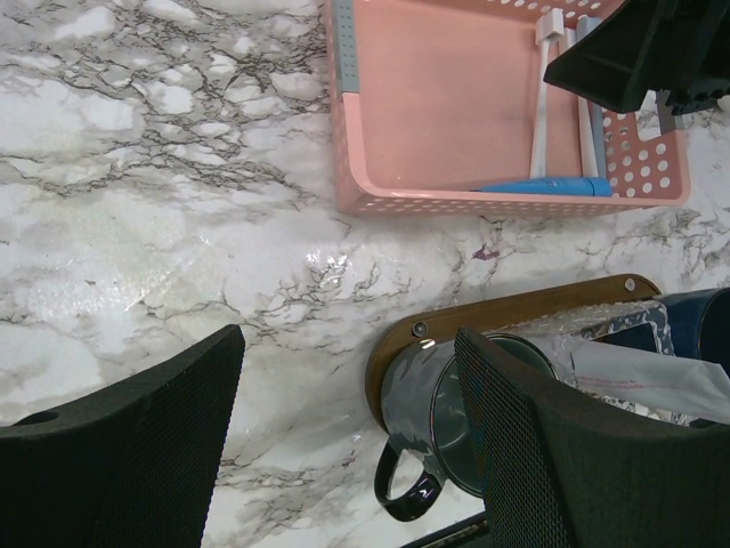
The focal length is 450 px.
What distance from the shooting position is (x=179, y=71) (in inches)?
12.60

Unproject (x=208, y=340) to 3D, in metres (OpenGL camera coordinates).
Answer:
(-0.047, -0.018, -0.130)

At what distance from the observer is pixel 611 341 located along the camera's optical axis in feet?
1.022

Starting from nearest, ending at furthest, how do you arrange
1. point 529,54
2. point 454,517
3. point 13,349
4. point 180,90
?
point 13,349, point 180,90, point 454,517, point 529,54

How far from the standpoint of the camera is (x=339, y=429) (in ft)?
1.092

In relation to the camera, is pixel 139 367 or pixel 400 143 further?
pixel 400 143

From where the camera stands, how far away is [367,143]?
0.361 m

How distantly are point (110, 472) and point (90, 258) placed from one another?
0.261 m

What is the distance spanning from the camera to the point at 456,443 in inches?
12.53

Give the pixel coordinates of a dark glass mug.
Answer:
(434, 411)

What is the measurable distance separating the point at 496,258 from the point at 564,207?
7.1 centimetres

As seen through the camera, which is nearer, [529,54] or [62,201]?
[62,201]

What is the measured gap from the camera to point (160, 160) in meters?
0.310

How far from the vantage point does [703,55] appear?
0.809 ft

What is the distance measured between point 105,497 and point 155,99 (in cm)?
31.0

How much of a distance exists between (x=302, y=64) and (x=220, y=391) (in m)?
0.303

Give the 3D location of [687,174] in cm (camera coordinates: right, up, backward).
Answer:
(26.4, 8.7, -36.6)

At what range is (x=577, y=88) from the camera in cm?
30.9
